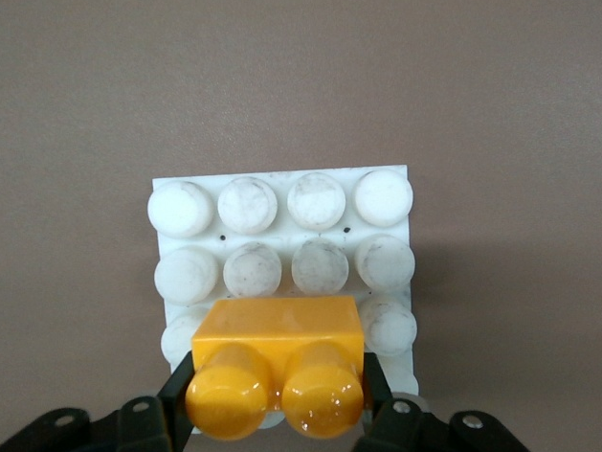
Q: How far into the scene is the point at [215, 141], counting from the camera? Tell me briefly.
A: Roughly 189 millimetres from the viewpoint.
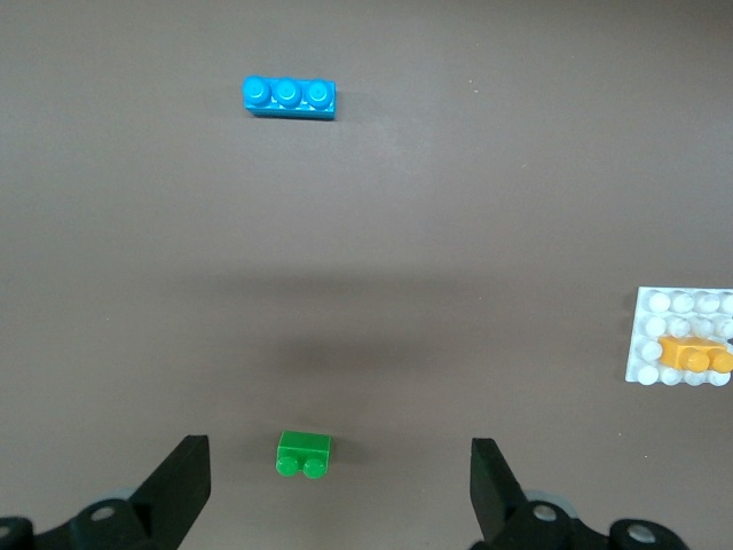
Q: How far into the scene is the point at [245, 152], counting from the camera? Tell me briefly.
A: Roughly 505 millimetres from the viewpoint.
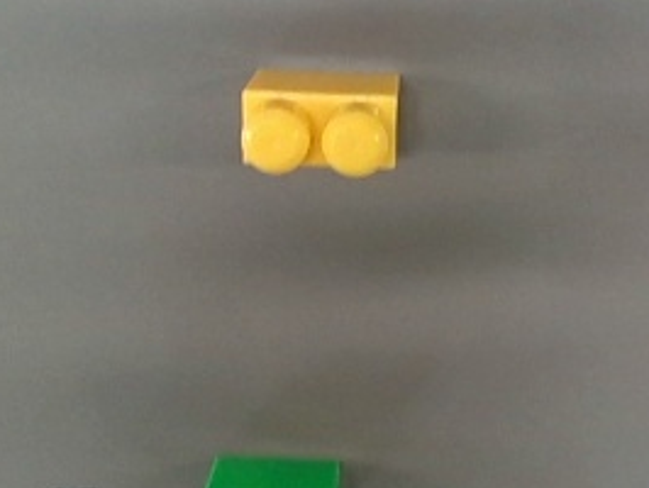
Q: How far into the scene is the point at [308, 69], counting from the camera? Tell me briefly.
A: Roughly 411 millimetres from the viewpoint.
